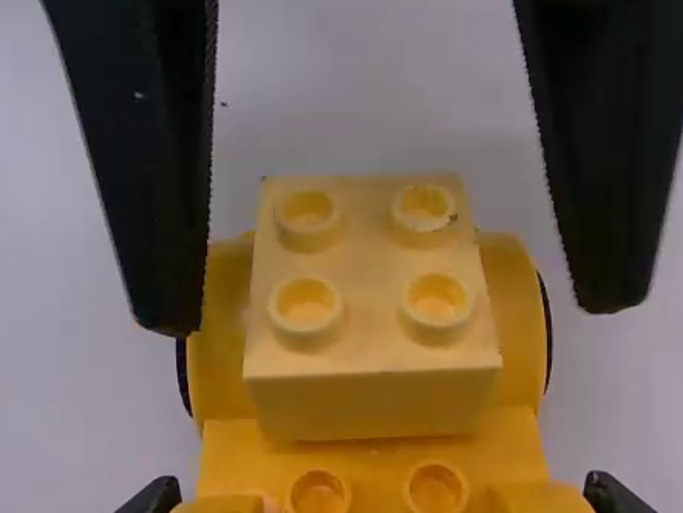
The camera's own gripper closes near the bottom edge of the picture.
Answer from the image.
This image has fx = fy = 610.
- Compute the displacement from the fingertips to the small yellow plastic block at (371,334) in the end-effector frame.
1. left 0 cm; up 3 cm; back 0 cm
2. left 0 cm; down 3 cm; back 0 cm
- 1
